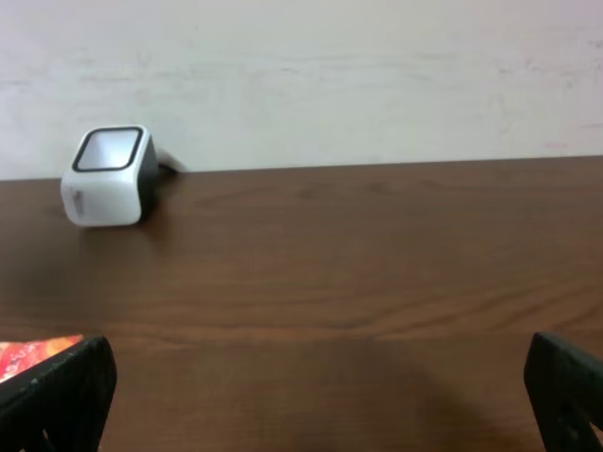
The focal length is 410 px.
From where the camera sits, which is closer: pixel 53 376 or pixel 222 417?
pixel 53 376

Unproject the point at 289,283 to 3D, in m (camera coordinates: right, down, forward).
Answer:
(-0.011, 0.052, 0.376)

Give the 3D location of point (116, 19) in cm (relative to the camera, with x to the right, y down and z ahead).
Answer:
(-22.8, -25.5, 50.6)

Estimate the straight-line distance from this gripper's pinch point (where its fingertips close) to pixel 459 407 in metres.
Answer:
0.207

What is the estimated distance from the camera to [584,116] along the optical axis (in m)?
0.563

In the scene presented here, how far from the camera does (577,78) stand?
53.6cm

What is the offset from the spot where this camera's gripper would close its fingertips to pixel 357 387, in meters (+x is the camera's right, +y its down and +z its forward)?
(0.035, 0.075, 0.181)

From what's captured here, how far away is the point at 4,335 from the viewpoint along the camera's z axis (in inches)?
13.43

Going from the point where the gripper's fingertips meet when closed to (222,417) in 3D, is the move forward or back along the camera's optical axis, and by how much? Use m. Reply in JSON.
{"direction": "forward", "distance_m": 0.169}

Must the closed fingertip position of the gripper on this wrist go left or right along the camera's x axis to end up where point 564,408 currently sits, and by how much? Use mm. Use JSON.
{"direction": "right", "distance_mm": 51}

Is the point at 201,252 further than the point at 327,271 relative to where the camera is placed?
Yes

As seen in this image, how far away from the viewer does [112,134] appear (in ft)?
1.672

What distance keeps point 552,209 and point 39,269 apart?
56.3 centimetres

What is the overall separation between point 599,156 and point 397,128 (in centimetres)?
31.1

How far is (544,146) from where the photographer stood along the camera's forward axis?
0.587m

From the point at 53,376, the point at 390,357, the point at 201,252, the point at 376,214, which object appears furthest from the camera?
the point at 376,214

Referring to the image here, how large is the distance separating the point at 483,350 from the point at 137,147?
420mm

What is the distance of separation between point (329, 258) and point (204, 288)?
0.404ft

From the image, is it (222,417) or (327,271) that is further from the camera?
(327,271)

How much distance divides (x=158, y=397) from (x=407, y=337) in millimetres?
184

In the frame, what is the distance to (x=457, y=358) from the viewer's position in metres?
0.290

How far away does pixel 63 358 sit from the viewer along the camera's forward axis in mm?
82

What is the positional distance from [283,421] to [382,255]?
0.644ft

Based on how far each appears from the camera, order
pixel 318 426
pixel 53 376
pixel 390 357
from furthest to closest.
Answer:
pixel 390 357
pixel 318 426
pixel 53 376

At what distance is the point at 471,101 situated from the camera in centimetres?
55.3

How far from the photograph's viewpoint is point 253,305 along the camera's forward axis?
1.159 feet

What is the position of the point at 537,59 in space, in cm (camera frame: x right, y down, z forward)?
(31.3, -22.1, 52.5)
